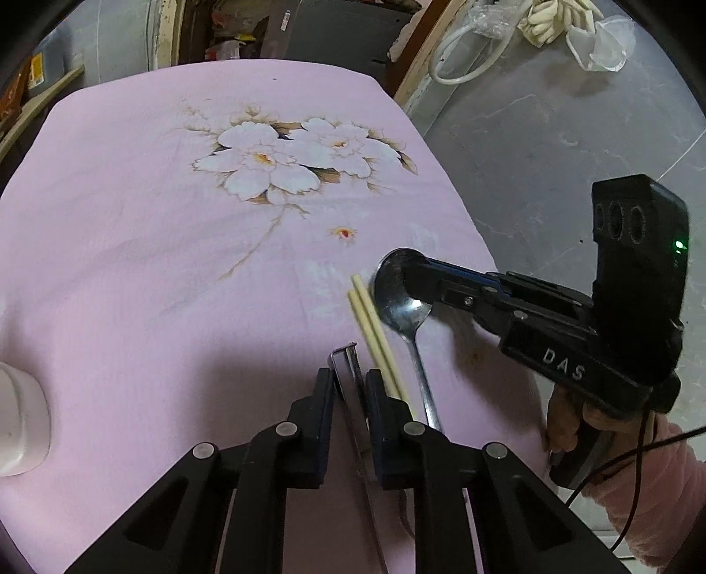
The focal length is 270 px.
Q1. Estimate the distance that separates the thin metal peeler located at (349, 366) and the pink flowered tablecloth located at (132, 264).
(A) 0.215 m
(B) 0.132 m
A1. (B) 0.132 m

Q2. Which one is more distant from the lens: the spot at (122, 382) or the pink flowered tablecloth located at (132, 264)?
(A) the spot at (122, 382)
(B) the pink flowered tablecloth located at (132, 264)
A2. (B) the pink flowered tablecloth located at (132, 264)

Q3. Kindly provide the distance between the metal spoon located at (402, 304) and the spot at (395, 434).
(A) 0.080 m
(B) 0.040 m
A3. (A) 0.080 m

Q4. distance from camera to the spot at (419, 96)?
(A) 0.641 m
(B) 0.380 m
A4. (A) 0.641 m

